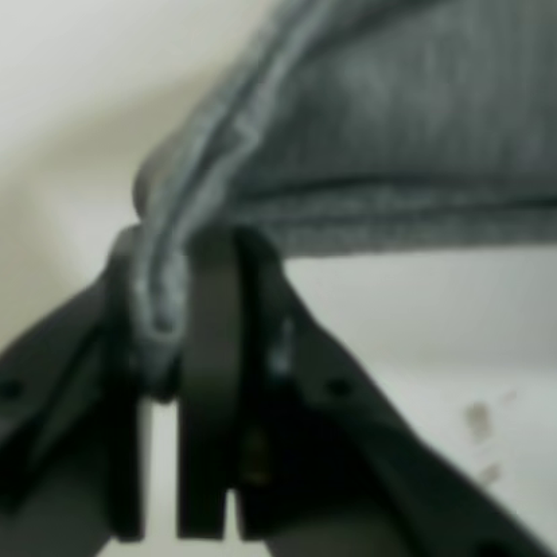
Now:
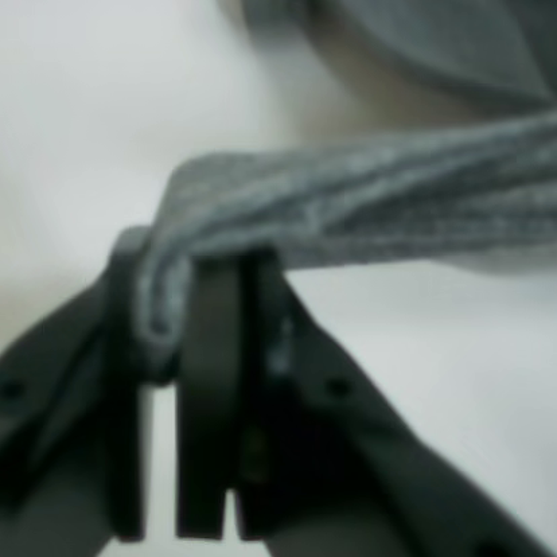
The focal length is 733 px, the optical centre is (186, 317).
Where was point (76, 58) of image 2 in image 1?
out of view
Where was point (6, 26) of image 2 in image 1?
out of view
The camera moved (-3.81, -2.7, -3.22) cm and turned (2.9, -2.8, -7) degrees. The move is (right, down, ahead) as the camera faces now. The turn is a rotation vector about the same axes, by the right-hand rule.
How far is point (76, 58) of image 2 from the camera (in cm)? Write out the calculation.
In image 1: out of view, so can't triangulate
Depth by eye ≈ 35.7 cm
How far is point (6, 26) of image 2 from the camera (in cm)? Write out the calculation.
In image 1: out of view, so can't triangulate
Depth by eye ≈ 37.9 cm
